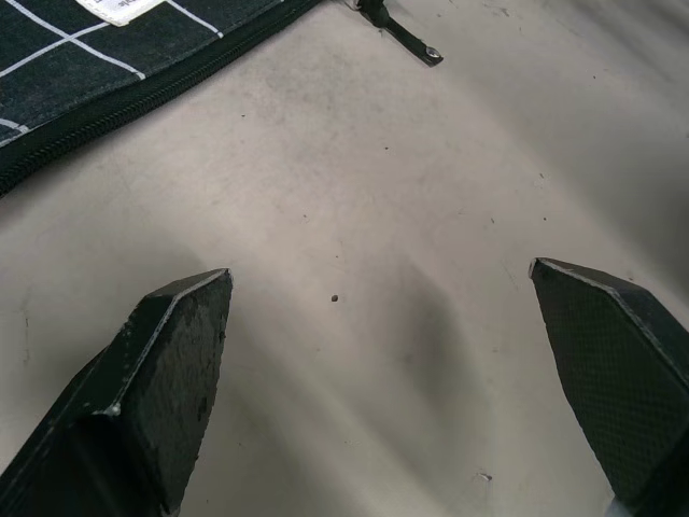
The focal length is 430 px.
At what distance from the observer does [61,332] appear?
9.9 centimetres

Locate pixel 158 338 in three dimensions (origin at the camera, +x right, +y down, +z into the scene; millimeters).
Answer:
(-29, 12, 65)

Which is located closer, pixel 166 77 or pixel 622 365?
pixel 622 365

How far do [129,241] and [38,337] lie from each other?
0.102 ft

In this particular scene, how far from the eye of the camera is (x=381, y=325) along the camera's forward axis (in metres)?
0.121

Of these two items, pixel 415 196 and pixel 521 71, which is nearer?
pixel 415 196

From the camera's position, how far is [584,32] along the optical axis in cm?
24.8

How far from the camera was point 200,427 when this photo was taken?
82mm

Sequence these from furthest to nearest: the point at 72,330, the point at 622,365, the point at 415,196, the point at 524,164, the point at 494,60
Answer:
1. the point at 494,60
2. the point at 524,164
3. the point at 415,196
4. the point at 72,330
5. the point at 622,365

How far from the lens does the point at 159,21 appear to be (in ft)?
0.479

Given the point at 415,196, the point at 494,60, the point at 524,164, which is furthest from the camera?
the point at 494,60

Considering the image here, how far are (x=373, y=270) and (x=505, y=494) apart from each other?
2.70 inches

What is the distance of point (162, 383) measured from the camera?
6.4 centimetres

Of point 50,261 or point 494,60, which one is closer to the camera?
point 50,261

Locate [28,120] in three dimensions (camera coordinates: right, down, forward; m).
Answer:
(-0.086, -0.038, 0.114)

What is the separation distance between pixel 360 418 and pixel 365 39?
0.157 m

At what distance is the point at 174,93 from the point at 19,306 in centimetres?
8.2

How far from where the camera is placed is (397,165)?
152mm

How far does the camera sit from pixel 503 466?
109 millimetres

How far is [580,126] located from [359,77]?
0.109 metres

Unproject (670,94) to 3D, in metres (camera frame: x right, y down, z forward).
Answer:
(0.184, -0.094, 0.237)

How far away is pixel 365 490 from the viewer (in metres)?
0.099

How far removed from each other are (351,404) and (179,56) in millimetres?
126
